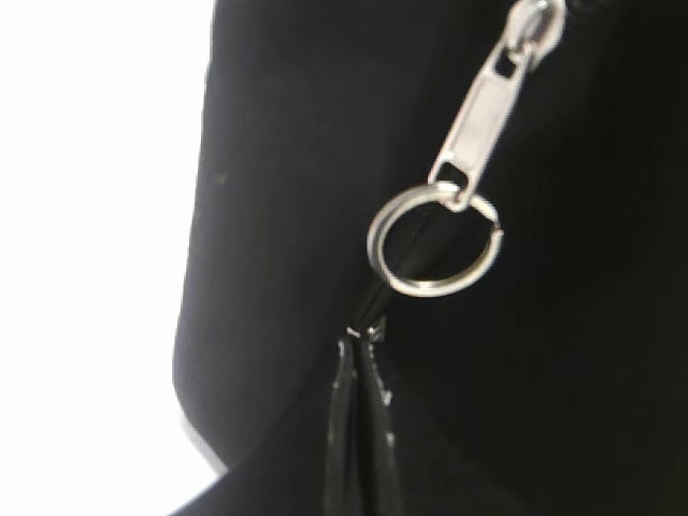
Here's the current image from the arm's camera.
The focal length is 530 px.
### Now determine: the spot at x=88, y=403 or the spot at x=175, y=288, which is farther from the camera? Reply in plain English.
The spot at x=175, y=288 is more distant.

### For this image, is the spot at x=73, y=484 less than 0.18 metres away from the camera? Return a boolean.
True

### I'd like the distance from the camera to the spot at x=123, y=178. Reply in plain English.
That's 0.245 metres.

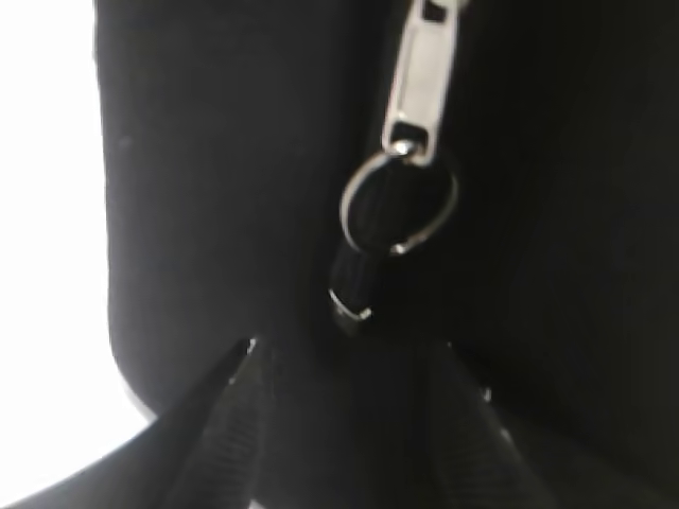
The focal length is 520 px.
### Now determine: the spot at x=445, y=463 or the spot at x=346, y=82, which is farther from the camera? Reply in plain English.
The spot at x=445, y=463 is more distant.

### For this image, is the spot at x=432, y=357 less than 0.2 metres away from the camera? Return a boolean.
True

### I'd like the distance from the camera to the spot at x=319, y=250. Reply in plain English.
That's 0.105 metres.

